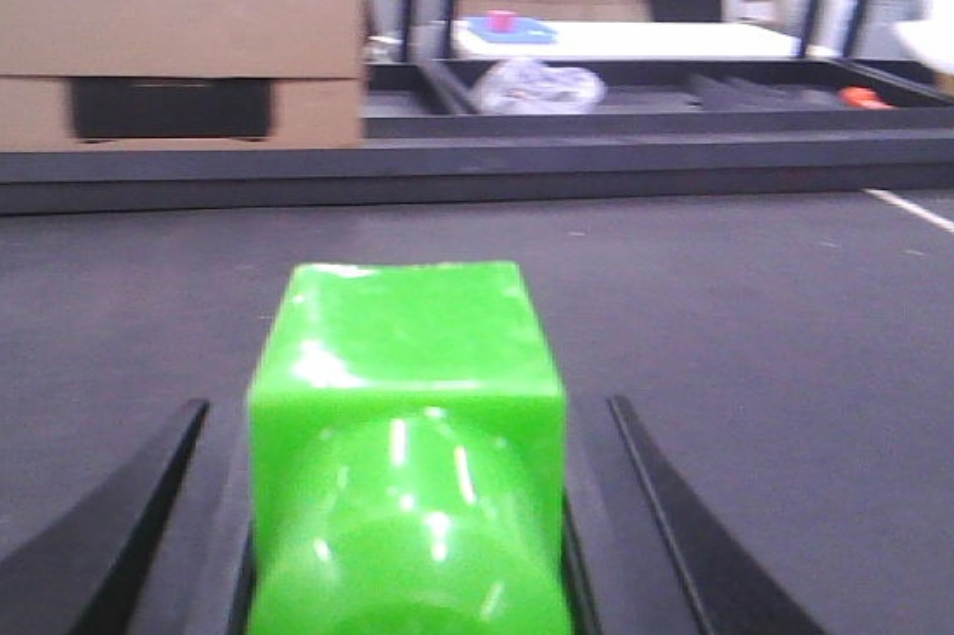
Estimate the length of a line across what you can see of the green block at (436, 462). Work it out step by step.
Actual span ≈ 3.4 cm
Endpoints: (251, 462), (563, 462)
Apparent span = 563 - 251 = 312 px
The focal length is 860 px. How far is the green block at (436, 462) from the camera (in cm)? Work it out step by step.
Distance = focal length × actual span / apparent span = 860 × 3.4 / 312 = 9.4 cm
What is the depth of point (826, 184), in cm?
116.5
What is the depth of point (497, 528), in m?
0.084
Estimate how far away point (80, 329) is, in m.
0.777
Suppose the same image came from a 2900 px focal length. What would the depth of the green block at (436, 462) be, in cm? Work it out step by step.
Distance = focal length × actual span / apparent span = 2900 × 3.4 / 312 = 31.6 cm
